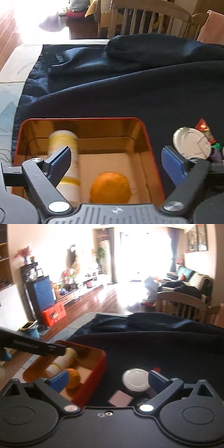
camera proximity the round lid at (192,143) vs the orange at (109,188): the orange
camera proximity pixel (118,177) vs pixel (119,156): pixel (118,177)
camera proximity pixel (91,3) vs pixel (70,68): pixel (70,68)
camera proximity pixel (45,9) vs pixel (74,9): pixel (74,9)
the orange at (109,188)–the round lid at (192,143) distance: 7.0 in
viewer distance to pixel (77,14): 87.9 in
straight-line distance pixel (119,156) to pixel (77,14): 92.9 in
